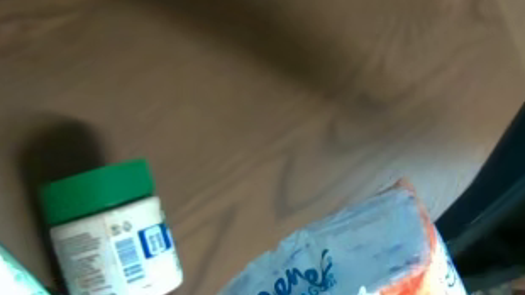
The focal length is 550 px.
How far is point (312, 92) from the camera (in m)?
0.53
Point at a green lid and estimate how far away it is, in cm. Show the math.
Location: (92, 192)
Edges: (41, 207), (149, 175)
Span in the image = sqrt((149 - 41)**2 + (207 - 175)**2) = 113 px
True span ~ 6.5 cm
Distance = focal length * true span / span in the image = 550 * 6.5 / 113 = 31.6 cm
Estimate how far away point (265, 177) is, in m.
0.47
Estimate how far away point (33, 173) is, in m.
0.34
